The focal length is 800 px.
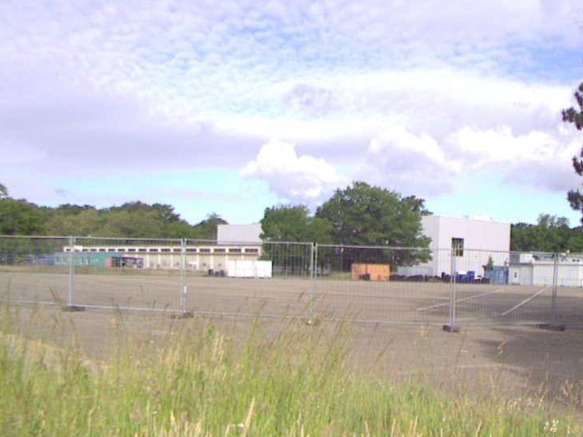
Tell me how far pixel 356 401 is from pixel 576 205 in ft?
63.4

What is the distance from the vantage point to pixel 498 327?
65.6ft

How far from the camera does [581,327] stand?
20938 millimetres

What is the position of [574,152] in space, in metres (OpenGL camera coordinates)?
(9.39, 2.10, -25.98)

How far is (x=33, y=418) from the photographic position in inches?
201

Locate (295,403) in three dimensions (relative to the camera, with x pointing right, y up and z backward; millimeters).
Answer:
(36, -1252, -5540)

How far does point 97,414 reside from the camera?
5321mm

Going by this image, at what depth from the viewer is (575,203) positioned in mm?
23480

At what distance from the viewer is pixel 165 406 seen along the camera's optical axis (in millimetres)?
5183

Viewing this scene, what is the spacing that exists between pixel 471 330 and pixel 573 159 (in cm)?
999

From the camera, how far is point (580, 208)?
23.5 meters

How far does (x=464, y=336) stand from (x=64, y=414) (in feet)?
43.5

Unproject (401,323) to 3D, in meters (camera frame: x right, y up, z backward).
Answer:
(2.90, -2.64, -20.61)

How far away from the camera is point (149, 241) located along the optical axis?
2133cm

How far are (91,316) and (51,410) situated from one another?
15.7 meters

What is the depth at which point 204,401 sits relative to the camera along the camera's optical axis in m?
5.23
